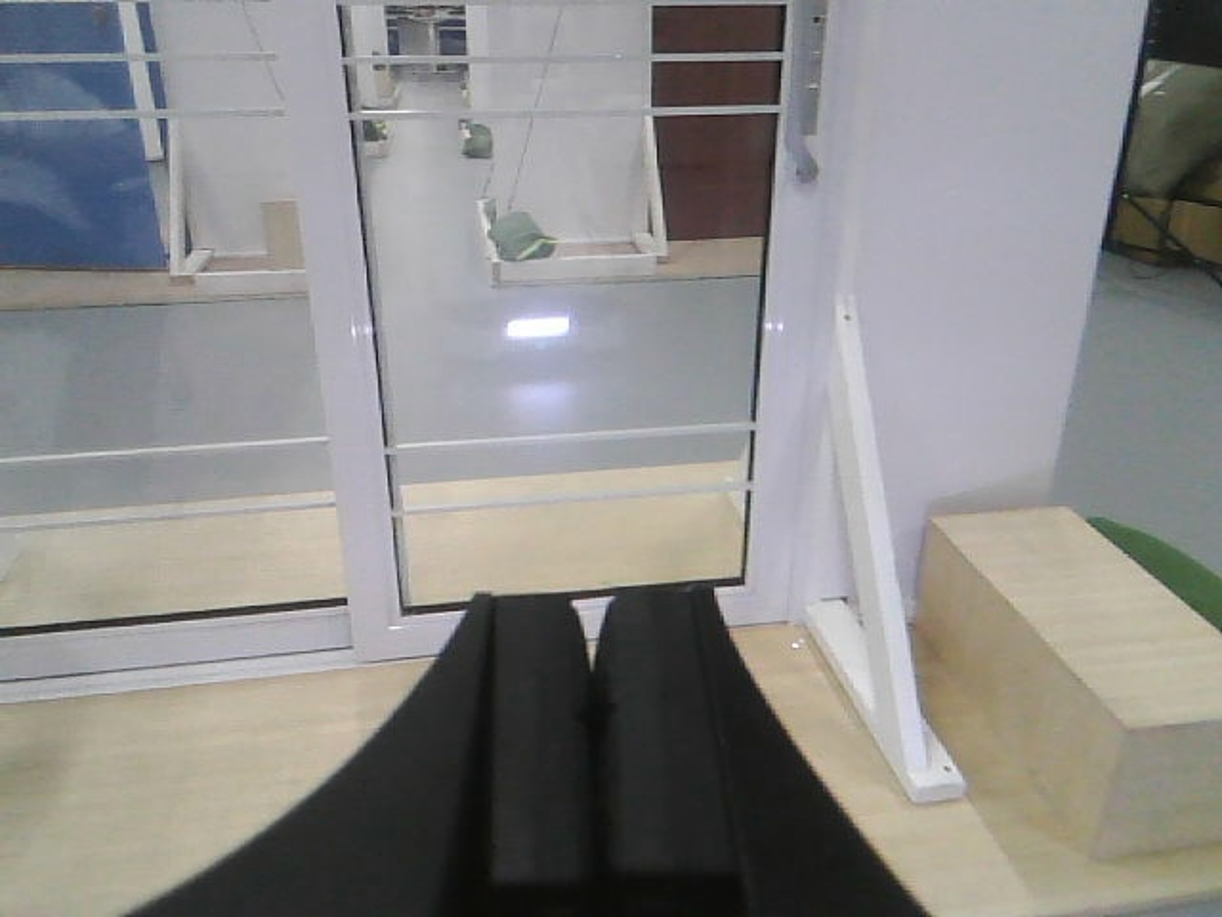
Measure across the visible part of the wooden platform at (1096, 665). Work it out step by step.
True size ~ 29.7 cm
Opposite edges: (1000, 736), (1181, 604)
Apparent size = sqrt((1181 - 1000)**2 + (736 - 604)**2) = 224 px
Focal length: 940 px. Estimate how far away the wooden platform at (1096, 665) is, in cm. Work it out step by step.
Distance = focal length * true size / apparent size = 940 * 29.7 / 224 = 124.6 cm
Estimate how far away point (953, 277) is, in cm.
137.7
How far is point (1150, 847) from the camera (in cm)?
113.5
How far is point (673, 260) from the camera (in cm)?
131.0
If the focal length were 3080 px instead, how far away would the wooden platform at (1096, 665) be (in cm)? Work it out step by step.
Distance = focal length * true size / apparent size = 3080 * 29.7 / 224 = 408.4 cm
